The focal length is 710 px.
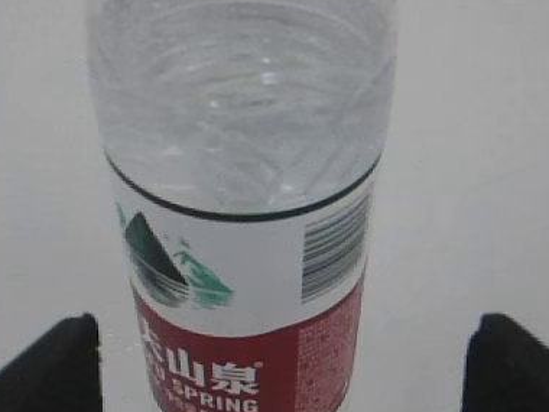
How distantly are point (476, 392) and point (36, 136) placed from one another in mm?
302

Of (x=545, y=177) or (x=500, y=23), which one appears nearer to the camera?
(x=545, y=177)

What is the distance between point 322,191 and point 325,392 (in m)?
0.08

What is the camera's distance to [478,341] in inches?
4.38

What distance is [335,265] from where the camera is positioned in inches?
6.39

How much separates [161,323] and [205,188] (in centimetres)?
5.1

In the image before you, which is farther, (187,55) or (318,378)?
(318,378)

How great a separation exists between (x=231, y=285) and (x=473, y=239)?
184 mm

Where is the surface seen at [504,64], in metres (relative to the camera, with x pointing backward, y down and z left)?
(-0.418, -0.084, -0.137)

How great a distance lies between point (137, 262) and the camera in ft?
0.55

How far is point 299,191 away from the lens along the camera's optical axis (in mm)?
141

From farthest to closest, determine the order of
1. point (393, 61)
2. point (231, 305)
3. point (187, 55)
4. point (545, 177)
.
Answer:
point (393, 61)
point (545, 177)
point (231, 305)
point (187, 55)

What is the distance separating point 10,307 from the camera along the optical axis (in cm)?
28.4

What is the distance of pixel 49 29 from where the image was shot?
0.44 m

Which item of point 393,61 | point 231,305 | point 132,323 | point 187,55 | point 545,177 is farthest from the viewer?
point 393,61

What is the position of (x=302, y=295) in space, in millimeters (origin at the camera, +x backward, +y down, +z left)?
(-162, 20, -6)

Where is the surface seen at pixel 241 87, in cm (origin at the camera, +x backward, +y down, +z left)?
(-12.9, -2.2, 0.6)

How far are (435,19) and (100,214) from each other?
25.9 centimetres

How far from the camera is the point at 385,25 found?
451 millimetres

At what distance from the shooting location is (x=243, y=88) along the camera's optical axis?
129 mm

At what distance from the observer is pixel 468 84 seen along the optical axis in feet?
1.32

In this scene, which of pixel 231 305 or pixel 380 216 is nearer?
pixel 231 305
